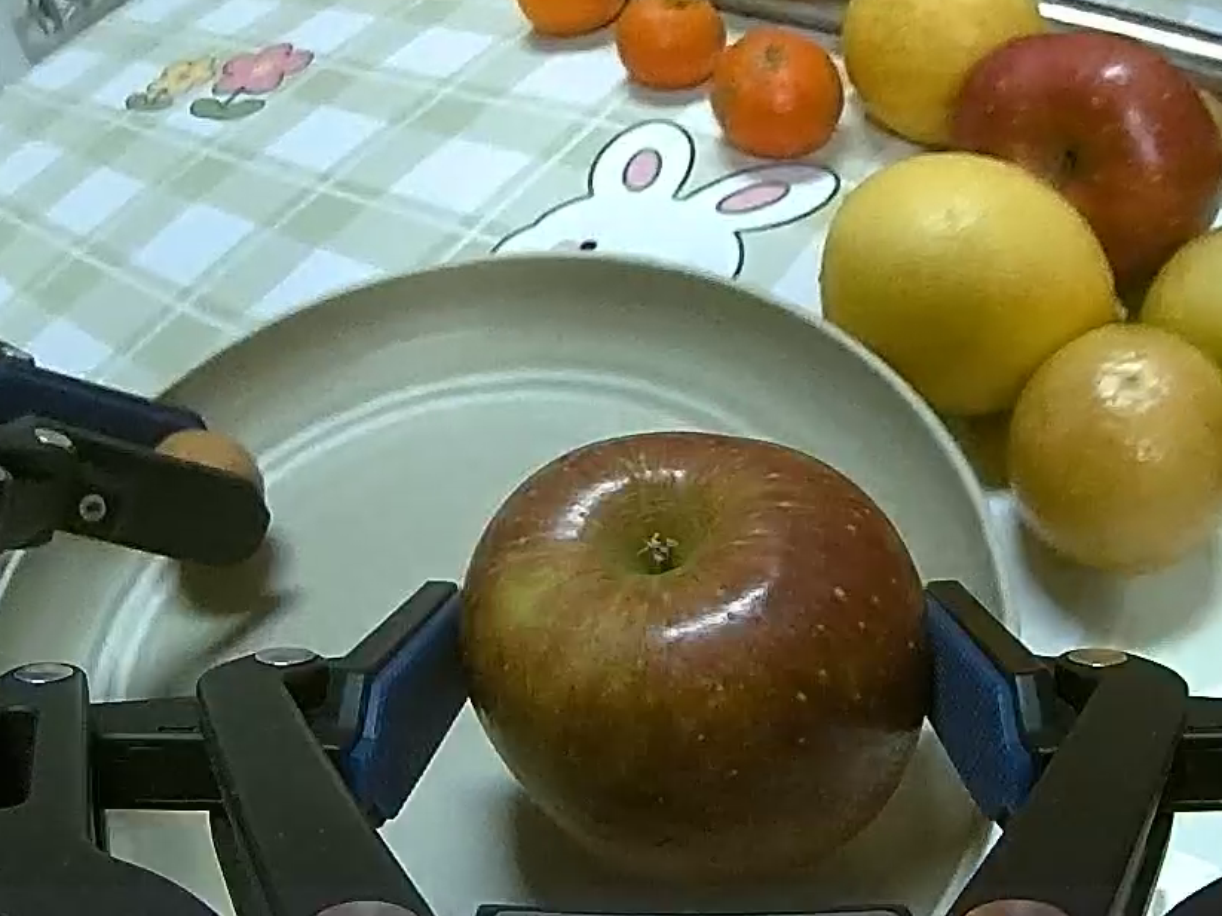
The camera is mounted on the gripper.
Operator: Going left to right through the image, is the yellow-green fruit @ 962,267 the first of the yellow-green fruit @ 962,267 and the dark red apple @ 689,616 you would count?
Robot: no
Operator: Which side of the image, right or left, is nearer to the yellow-green fruit @ 962,267?
Robot: right
Operator: If a depth image from this camera shows near things brighter, would the dark red apple appear brighter than the yellow-green fruit @ 962,267?
Robot: yes
